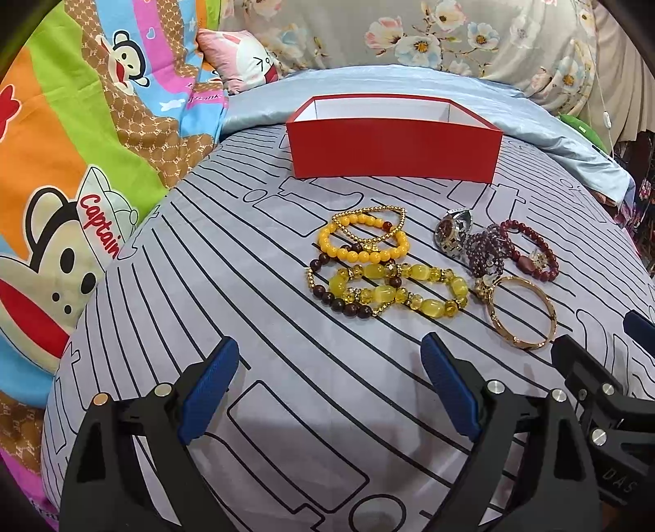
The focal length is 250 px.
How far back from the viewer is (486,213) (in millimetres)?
200

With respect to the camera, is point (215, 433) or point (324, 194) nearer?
point (215, 433)

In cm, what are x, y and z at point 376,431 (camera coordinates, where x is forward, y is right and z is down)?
(9.8, 2.3, 7.8)

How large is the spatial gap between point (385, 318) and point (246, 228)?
0.14 meters

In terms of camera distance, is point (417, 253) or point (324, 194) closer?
point (417, 253)

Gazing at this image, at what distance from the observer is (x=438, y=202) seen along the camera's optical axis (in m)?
0.21

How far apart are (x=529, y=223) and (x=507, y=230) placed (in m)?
0.04

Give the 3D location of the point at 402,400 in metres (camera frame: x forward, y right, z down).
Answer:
(0.107, 0.037, 0.066)

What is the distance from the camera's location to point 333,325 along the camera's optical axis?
143 mm

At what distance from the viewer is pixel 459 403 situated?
69 mm

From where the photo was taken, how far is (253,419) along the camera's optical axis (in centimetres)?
10.7

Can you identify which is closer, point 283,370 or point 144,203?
point 283,370

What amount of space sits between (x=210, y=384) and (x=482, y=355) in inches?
5.40

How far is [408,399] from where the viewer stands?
10.7 centimetres

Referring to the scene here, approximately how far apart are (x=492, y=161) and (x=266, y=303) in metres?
0.26

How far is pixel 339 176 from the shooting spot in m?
0.26

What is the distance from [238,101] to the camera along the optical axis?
57.4 cm

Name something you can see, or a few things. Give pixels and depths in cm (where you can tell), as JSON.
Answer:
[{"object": "open red box", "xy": [392, 151], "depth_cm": 22.7}, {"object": "watch", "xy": [452, 233], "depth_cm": 16.5}, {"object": "red bead bracelet", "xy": [547, 254]}, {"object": "yellow bead bracelet", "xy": [362, 253]}, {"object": "purple bead bracelet", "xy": [486, 254]}, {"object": "gold bangle", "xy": [528, 346]}]
